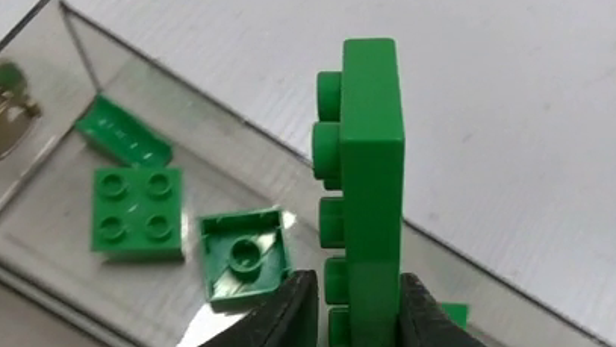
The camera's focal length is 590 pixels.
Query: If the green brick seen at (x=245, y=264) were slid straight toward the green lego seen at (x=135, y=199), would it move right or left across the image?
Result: left
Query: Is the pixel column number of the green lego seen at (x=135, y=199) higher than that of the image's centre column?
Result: no
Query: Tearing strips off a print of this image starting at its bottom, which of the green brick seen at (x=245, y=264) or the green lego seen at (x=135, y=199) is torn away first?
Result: the green brick
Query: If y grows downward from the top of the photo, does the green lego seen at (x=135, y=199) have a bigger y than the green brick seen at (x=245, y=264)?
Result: no
